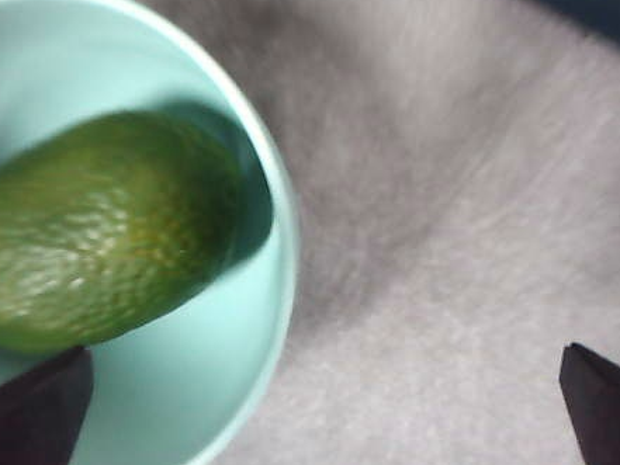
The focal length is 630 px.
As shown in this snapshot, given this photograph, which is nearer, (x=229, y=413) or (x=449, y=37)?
(x=229, y=413)

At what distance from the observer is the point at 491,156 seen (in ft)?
0.571

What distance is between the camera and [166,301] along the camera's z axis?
5.95 inches

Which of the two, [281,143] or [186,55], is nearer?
[186,55]

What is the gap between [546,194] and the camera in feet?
0.564

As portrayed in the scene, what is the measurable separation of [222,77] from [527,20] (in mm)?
89

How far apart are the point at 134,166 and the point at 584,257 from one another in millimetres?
120

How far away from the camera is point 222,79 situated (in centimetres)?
13.1

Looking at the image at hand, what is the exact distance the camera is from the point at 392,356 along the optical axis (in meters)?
0.187

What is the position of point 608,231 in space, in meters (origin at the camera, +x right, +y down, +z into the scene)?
(0.080, 0.000, 0.169)

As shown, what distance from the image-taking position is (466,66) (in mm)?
173

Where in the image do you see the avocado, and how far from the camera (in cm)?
(90, 246), 13.9 cm

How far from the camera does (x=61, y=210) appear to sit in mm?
141

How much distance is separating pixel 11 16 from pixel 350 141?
3.57 inches

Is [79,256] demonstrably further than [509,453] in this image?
No

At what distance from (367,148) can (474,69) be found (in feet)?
0.120

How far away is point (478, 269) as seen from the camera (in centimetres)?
17.8

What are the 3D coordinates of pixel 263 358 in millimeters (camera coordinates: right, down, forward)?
(-11, 30, 153)
